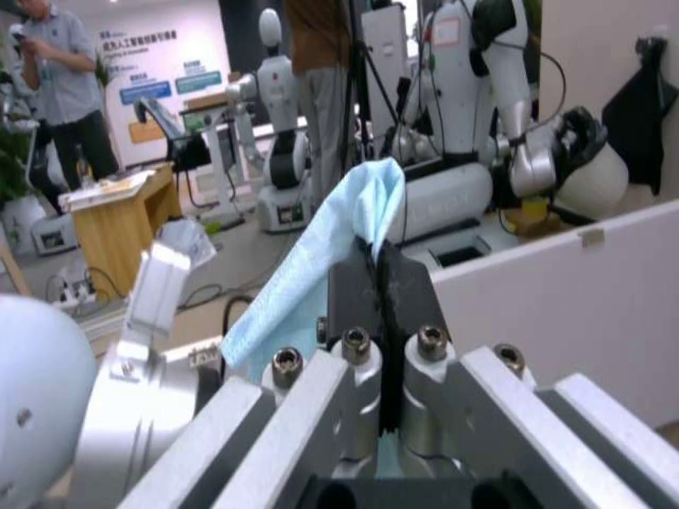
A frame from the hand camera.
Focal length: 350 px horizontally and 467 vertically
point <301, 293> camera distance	14.8 centimeters.
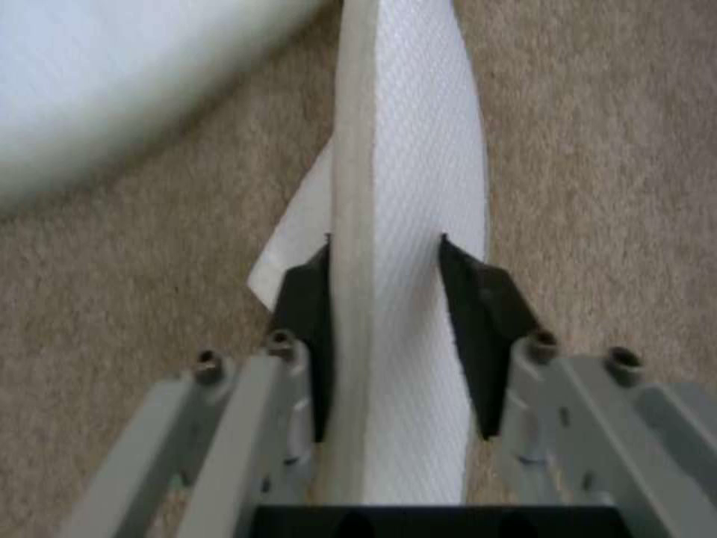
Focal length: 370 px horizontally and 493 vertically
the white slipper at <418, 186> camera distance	13.0 centimeters.
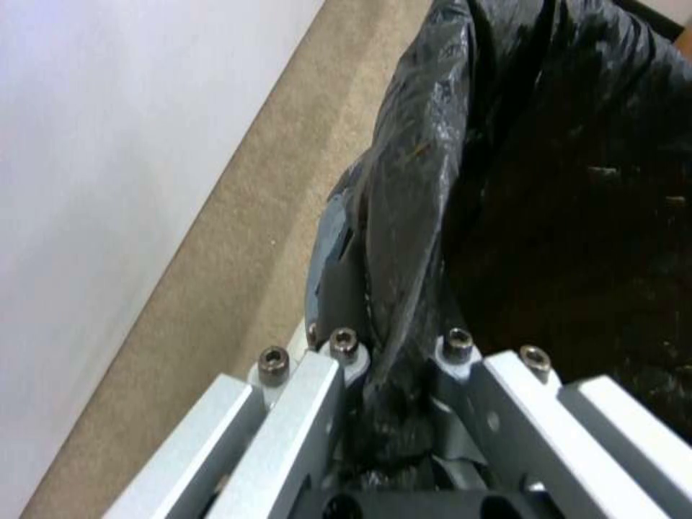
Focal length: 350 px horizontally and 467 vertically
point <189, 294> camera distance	52.3 centimeters.
